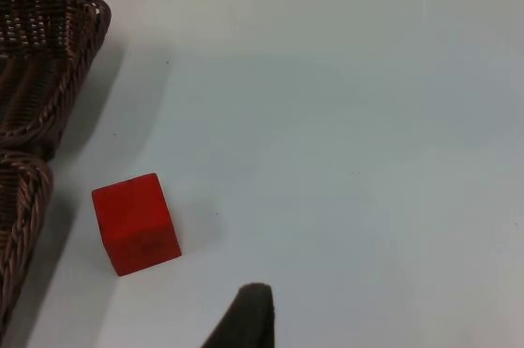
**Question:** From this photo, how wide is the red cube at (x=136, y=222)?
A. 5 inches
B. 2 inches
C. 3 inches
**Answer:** B

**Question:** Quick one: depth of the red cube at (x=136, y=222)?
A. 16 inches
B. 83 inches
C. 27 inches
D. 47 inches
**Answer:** A

